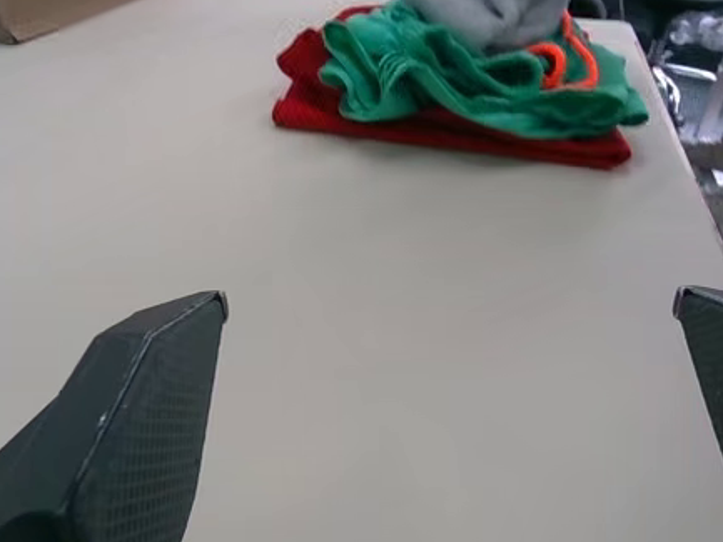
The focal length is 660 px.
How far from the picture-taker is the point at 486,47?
16.99 inches

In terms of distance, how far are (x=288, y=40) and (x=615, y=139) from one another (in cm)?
32.3

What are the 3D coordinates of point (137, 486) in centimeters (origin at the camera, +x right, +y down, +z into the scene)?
(-2.3, 2.2, 6.7)

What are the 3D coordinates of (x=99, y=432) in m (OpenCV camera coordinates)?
(-0.024, 0.015, 0.062)

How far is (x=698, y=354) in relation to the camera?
0.315 ft

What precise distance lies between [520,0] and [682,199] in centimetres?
17.8

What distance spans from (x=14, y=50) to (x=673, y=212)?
527mm

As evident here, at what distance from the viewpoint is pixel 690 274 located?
31.4 centimetres

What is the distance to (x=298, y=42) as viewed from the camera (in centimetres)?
42.1

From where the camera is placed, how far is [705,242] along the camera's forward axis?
34.0 cm

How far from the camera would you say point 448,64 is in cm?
39.7

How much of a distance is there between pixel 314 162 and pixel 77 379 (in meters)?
0.337

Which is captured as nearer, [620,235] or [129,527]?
[129,527]

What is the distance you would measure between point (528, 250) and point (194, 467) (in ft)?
0.865

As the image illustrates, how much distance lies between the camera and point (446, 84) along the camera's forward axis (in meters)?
0.387

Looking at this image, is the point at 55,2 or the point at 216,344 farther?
the point at 55,2

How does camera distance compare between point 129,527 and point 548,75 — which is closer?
point 129,527

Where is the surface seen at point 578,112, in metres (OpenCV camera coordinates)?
(0.128, -0.094, 0.383)

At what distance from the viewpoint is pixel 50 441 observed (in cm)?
6.2

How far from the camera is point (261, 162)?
395 mm

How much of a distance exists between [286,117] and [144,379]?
14.83 inches

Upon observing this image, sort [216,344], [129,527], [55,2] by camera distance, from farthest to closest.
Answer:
[55,2] > [216,344] > [129,527]

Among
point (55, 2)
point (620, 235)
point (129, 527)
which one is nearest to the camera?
point (129, 527)
